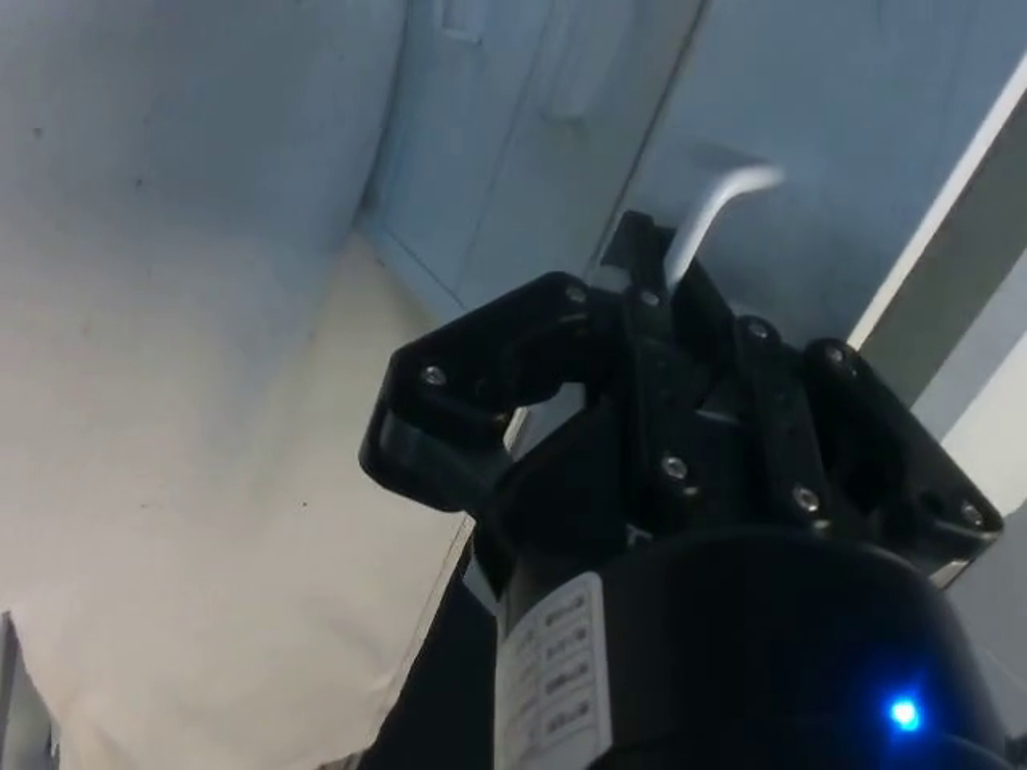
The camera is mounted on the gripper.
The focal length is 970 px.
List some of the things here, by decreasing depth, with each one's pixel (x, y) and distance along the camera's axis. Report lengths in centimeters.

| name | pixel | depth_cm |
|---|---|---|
| cream fabric sheet | [201, 568] | 70.7 |
| blue-gray cabinet | [517, 132] | 46.4 |

